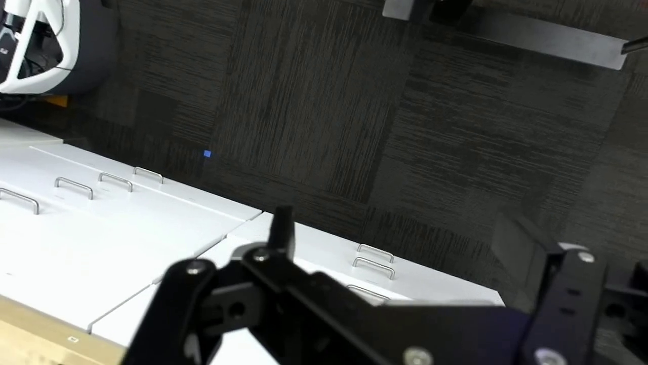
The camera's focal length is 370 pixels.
**Between point (622, 322) and point (68, 99), which is at greater depth?**
point (68, 99)

**What's the depth of point (129, 33) in this frame in feet?**
4.2 feet

**How far away does point (16, 32) sit from the point where this was shot in feet?**
3.6 feet

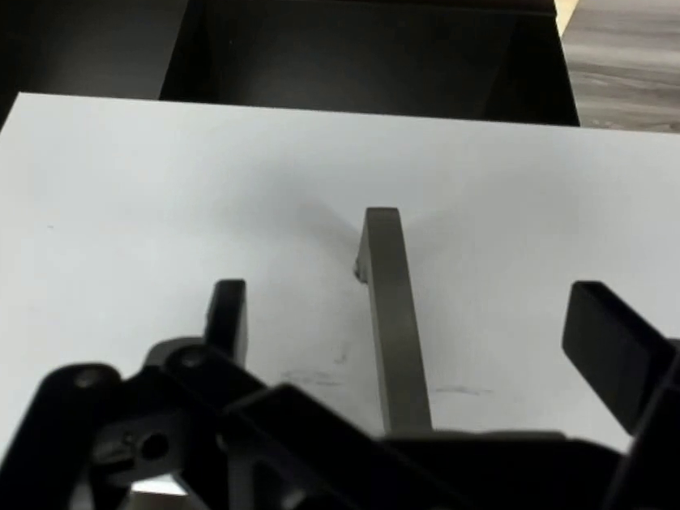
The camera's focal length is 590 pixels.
**Between point (160, 170) and point (652, 105), which is at greater depth?**
point (652, 105)

**What's the depth of point (600, 309) in this frame in feet?**
0.5 feet

**How far away does point (331, 223) sit from the point where this was shot in feet?**
0.8 feet

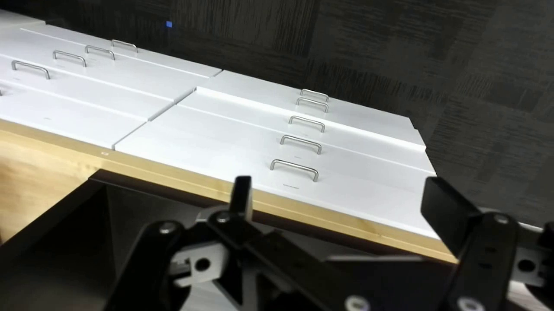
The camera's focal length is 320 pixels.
**Between point (114, 146) and point (305, 297), which is at greater depth?**
point (114, 146)

**What's the depth of point (531, 122) in this frame in feet?**
4.2 feet

**How far away does point (224, 244) sit from the point where this was shot in feet?**
0.3 feet

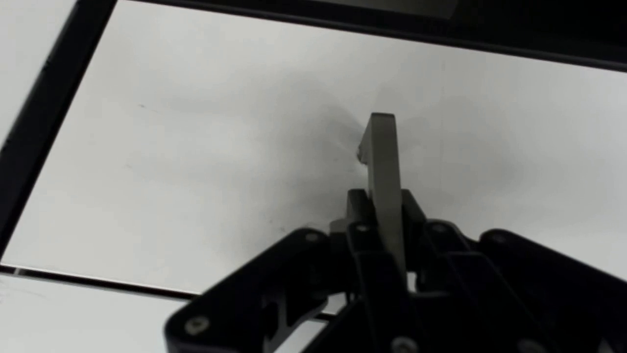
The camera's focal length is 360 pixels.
**Between point (134, 30) and point (103, 302), which is at greater depth?**
point (134, 30)

**What's the depth of point (55, 160) in this frame in feet?**
0.7 feet

**How far away does point (169, 109) sit from the point where this was shot in feet?**
0.7 feet

